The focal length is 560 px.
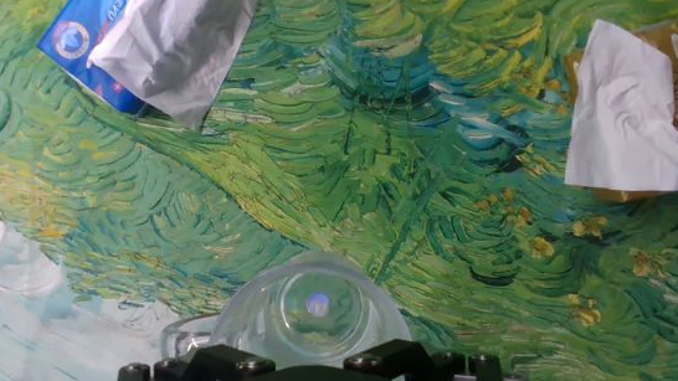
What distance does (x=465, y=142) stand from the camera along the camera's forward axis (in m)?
0.525

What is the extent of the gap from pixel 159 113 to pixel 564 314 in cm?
42.2

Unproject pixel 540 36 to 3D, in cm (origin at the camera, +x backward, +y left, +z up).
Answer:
(-52.0, -18.3, 14.0)

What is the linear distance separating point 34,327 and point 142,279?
4.43 inches

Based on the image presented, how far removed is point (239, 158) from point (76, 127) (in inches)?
6.05

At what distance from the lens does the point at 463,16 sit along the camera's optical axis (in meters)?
0.518

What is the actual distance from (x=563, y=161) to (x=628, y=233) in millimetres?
91

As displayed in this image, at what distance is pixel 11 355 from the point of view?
0.526m

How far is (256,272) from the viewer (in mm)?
528

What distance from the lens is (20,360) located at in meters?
0.526

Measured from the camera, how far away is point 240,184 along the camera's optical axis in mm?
523

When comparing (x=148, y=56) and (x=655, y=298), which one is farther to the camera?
(x=655, y=298)

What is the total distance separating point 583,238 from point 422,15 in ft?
0.835

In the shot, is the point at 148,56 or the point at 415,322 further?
the point at 415,322

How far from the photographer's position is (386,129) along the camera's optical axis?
1.715ft

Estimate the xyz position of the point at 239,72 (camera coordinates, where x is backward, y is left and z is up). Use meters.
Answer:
(-0.517, 0.093, 0.109)

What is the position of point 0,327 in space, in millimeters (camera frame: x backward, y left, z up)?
(-524, 322, -130)

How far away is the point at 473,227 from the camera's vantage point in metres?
0.529

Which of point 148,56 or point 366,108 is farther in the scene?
point 366,108

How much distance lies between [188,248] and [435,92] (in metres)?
0.273

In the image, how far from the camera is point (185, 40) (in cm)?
47.6
